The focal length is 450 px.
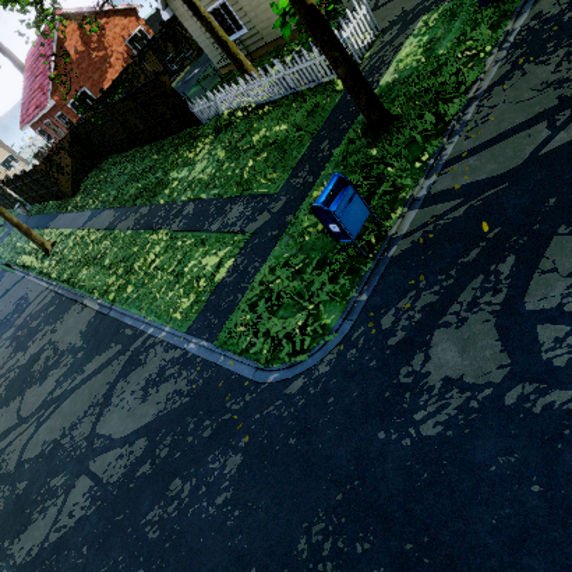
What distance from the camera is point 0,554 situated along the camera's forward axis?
9.06 m

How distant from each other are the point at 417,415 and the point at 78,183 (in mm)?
26909

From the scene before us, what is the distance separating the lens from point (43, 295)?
1910cm

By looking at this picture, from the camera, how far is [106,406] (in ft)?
32.9

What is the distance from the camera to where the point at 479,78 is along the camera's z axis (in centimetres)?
868

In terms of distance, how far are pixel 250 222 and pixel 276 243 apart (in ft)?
5.26

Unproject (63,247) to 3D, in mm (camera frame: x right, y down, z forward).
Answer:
(-10372, -1724, 21414)

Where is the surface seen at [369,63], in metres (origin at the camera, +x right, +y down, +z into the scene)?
(2.23, -5.88, 12.17)

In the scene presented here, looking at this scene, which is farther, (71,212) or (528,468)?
(71,212)

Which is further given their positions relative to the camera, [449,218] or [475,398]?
[449,218]

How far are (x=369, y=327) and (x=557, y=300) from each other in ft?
8.14

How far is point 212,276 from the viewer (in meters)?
10.5

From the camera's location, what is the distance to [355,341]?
6.57 m

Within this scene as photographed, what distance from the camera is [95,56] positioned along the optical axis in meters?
35.0

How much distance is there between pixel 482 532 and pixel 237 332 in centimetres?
542

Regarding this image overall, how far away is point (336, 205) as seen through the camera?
7005 mm

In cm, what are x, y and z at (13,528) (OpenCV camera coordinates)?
(-577, 515, 939)

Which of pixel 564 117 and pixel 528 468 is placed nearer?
pixel 528 468

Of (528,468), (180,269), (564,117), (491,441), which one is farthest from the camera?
(180,269)

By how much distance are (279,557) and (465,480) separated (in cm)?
242

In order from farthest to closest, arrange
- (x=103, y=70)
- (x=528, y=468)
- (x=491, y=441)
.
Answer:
(x=103, y=70), (x=491, y=441), (x=528, y=468)

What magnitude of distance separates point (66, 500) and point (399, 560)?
7.21 m

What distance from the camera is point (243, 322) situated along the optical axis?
8655 millimetres
